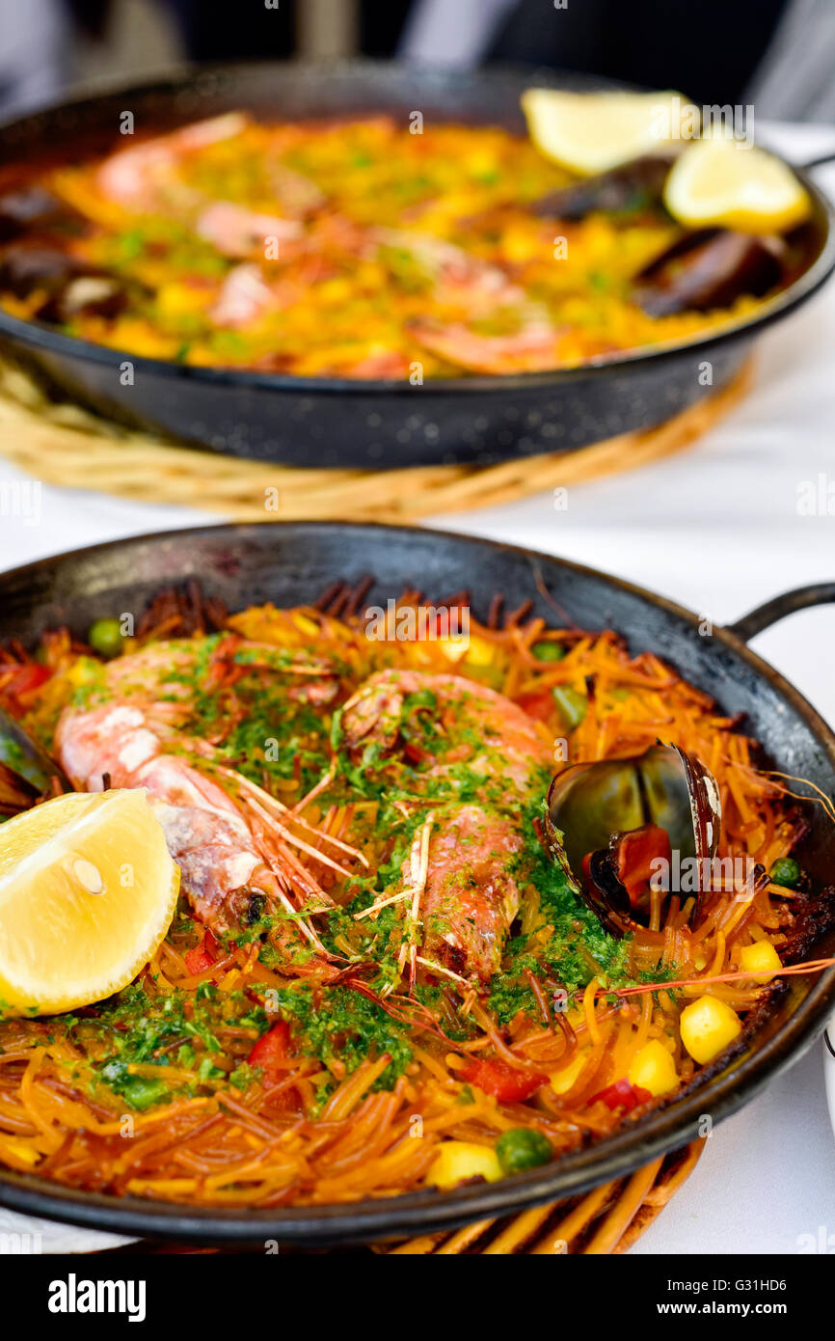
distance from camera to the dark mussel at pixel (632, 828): 0.644 m
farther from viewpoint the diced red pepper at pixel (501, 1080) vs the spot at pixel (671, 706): The spot at pixel (671, 706)
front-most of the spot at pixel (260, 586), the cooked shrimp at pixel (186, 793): The cooked shrimp at pixel (186, 793)
